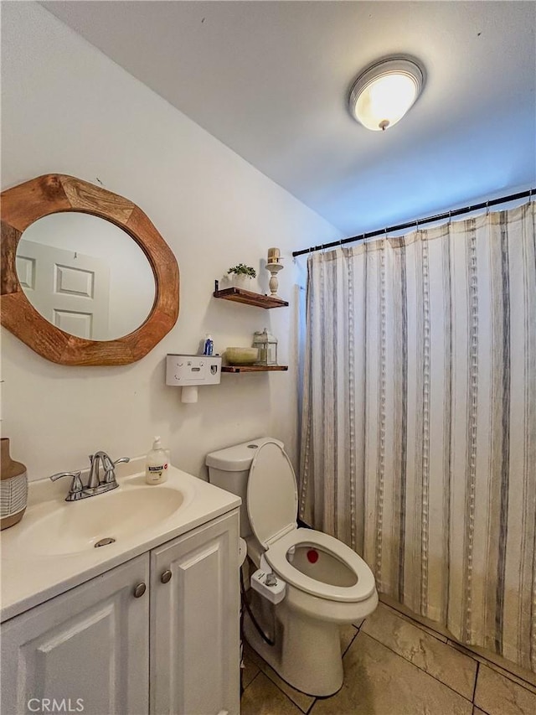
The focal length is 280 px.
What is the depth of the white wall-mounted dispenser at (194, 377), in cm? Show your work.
Edge pixels: (165, 378), (221, 378)
Physical span ≈ 23.8 cm
Span in pixels = 221 - 165 = 56 px
Depth = focal length × physical span / span in pixels = 280 × 23.8 / 56 = 119.0 cm
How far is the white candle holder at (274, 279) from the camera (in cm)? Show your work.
Edge pixels: (278, 262), (271, 295)
Physical span ≈ 19.0 cm
Span in pixels = √((278 - 271)² + (295 - 262)²) = 34 px
Depth = focal length × physical span / span in pixels = 280 × 19.0 / 34 = 156.5 cm
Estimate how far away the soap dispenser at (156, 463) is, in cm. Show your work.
Edge pixels: (158, 436), (156, 484)
Physical span ≈ 17.3 cm
Span in pixels = √((158 - 156)² + (484 - 436)²) = 48 px
Depth = focal length × physical span / span in pixels = 280 × 17.3 / 48 = 100.9 cm
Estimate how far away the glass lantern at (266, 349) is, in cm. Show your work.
Edge pixels: (264, 328), (264, 364)
Physical span ≈ 20.2 cm
Span in pixels = 364 - 328 = 36 px
Depth = focal length × physical span / span in pixels = 280 × 20.2 / 36 = 157.1 cm
